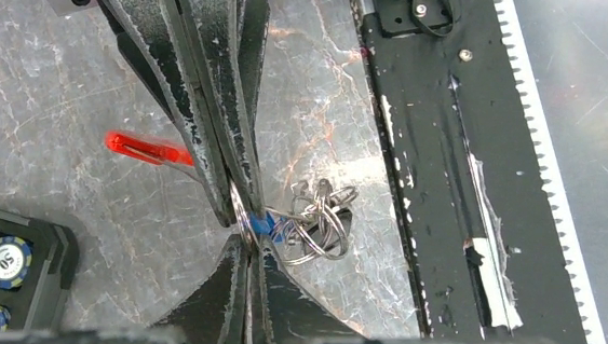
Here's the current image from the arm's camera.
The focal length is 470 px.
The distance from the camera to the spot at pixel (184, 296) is 38cm.
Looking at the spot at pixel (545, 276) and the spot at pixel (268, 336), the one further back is the spot at pixel (545, 276).
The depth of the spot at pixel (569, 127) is 41cm.
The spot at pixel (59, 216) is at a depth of 39cm.
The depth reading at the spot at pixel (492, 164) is 40cm.
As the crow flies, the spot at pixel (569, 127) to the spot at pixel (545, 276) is 12cm.
